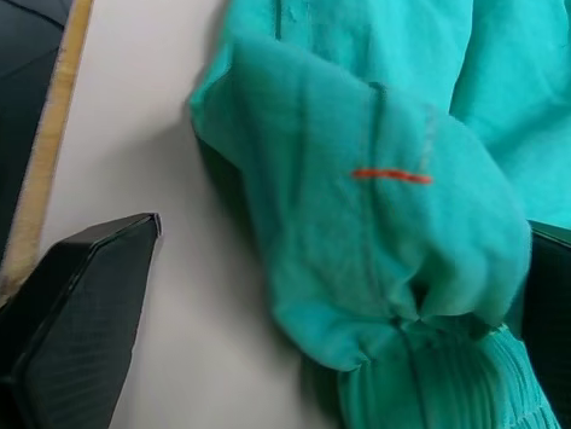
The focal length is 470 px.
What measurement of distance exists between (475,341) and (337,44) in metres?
0.07

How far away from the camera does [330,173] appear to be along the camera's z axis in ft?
0.24

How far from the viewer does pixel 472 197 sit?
0.238ft

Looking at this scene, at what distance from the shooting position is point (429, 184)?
0.07m

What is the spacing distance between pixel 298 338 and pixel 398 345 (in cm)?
2.0

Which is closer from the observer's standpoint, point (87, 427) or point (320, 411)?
point (87, 427)

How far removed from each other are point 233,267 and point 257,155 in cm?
3.3

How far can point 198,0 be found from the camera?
5.50 inches

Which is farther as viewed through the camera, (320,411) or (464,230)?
(320,411)

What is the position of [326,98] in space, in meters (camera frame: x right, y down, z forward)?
(0.007, -0.019, 0.076)

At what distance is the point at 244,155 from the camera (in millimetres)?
92

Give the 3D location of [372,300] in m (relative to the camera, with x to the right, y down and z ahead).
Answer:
(0.014, 0.014, 0.079)

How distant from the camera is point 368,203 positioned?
0.07 meters

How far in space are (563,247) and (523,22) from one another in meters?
0.10

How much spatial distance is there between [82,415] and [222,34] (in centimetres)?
10.0

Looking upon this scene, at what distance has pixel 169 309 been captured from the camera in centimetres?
9.8

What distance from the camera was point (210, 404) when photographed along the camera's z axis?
9.3 centimetres

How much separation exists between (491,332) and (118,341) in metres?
0.07

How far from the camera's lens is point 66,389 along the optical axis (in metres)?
0.07

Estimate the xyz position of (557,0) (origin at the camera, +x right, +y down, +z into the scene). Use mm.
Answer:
(95, -75, 159)
